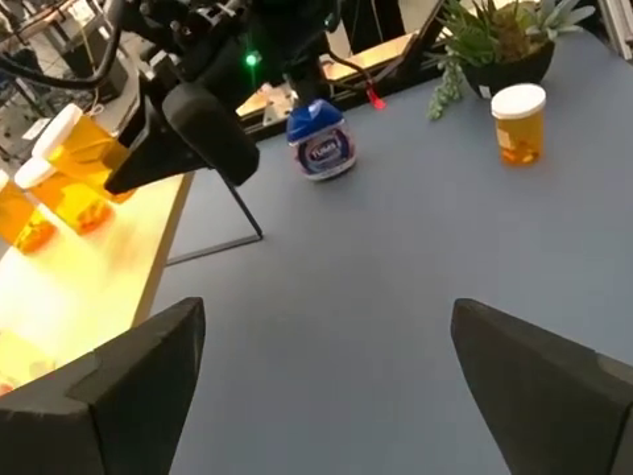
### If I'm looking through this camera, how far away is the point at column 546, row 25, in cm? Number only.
44.9

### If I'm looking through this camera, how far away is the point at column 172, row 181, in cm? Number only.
37.0

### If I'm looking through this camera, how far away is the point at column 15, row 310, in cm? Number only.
31.9

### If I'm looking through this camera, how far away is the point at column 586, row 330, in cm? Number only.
31.0

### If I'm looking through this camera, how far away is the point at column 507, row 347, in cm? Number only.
8.5

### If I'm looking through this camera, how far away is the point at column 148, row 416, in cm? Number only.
7.2

